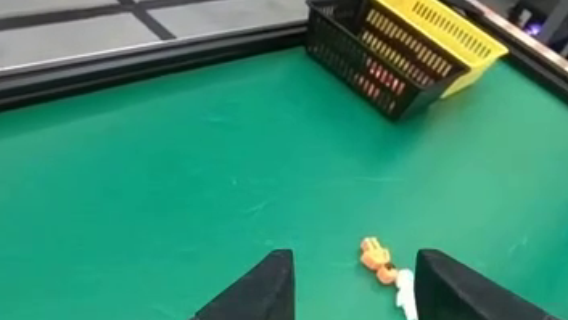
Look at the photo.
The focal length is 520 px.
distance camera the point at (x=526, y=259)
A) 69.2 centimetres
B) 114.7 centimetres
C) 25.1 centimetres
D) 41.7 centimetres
D
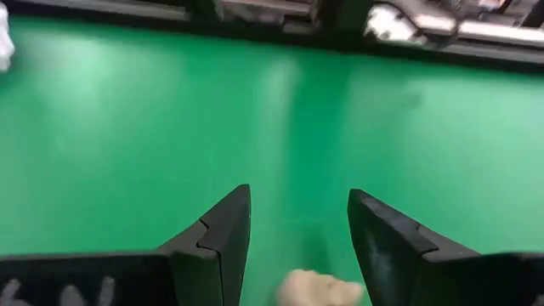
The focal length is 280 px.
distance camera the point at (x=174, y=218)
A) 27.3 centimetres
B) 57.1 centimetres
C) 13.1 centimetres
C
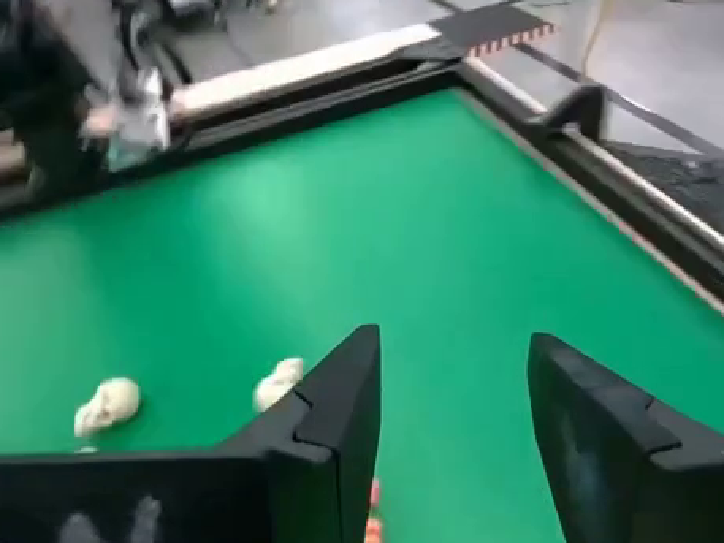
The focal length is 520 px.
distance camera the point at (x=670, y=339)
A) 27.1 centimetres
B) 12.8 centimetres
A
